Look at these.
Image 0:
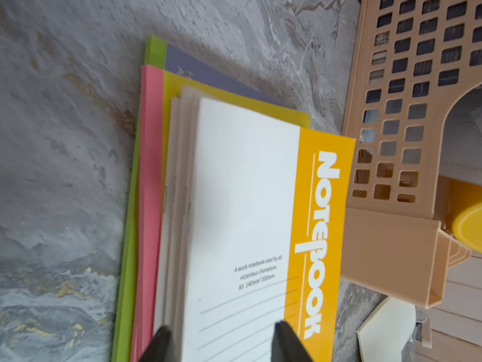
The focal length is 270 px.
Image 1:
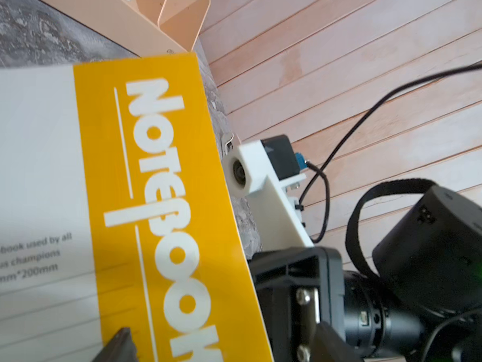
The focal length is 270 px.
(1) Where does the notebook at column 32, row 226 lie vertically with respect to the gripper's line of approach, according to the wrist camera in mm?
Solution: up by 30
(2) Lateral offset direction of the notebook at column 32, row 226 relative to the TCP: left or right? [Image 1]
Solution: left
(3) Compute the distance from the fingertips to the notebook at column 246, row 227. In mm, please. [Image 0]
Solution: 55
